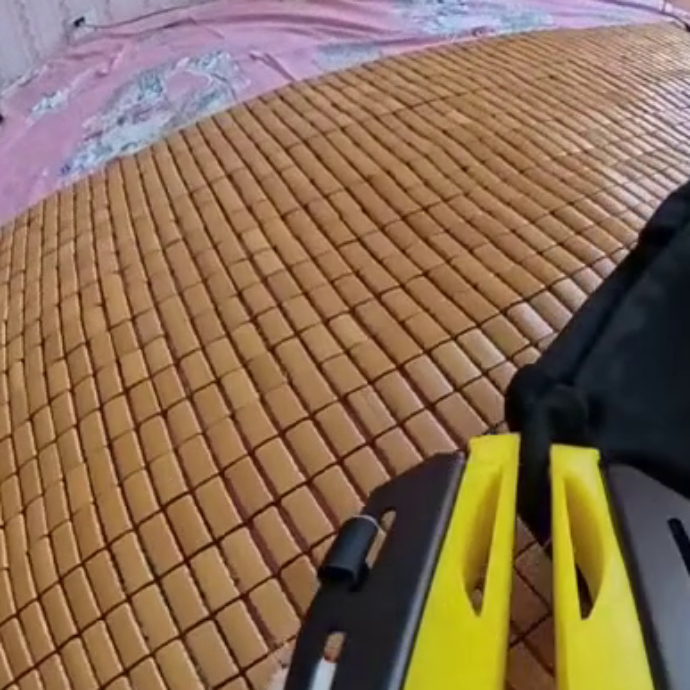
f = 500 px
How far from the camera would you say the surface at (316, 396) is?
Around 35.3 cm.

what depth is the surface at (428, 405) at
Its depth is about 33.3 cm.

farther from camera: the surface at (555, 36) or the surface at (653, 170)?
The surface at (555, 36) lies farther out.

Based on this photo, what's the distance between the surface at (653, 170) and the surface at (154, 143)?
roughly 63.5 cm

